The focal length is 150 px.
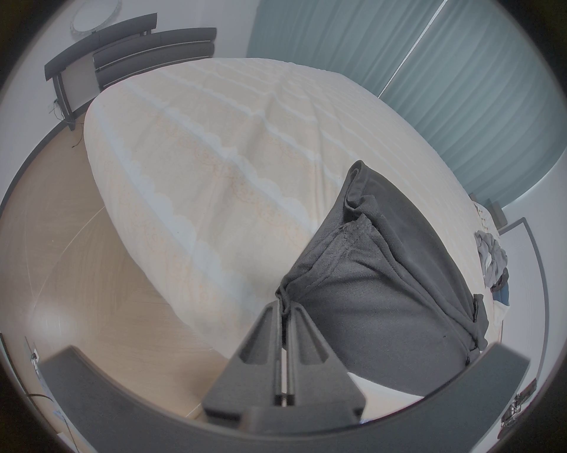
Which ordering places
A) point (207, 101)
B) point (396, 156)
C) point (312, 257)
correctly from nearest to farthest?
point (312, 257) → point (207, 101) → point (396, 156)

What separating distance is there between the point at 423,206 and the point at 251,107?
33.5cm

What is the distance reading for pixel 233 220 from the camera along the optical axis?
110 mm

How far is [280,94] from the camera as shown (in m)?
0.230

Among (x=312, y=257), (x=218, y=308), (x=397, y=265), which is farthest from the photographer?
(x=397, y=265)

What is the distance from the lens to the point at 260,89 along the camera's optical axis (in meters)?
0.222

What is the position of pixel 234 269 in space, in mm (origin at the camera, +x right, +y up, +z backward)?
(-32, -28, -97)

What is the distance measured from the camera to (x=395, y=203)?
157 millimetres

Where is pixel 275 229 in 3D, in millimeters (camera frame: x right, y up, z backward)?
(-5, -2, -117)

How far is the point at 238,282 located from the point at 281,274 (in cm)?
3.0

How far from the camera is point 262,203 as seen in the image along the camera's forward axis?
123mm

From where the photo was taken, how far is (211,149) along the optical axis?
13.0 cm

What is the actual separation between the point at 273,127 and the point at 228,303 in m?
0.195

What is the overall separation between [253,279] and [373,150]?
0.291m

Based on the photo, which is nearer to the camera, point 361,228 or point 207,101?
point 361,228

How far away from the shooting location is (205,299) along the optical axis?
0.290 feet

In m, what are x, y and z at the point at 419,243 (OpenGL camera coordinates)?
(0.181, -0.022, -0.161)

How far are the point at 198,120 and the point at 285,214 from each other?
0.499ft

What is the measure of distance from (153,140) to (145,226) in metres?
0.096

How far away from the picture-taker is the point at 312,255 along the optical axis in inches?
4.33

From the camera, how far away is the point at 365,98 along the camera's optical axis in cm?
51.2

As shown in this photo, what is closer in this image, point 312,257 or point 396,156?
point 312,257

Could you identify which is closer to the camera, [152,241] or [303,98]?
[152,241]
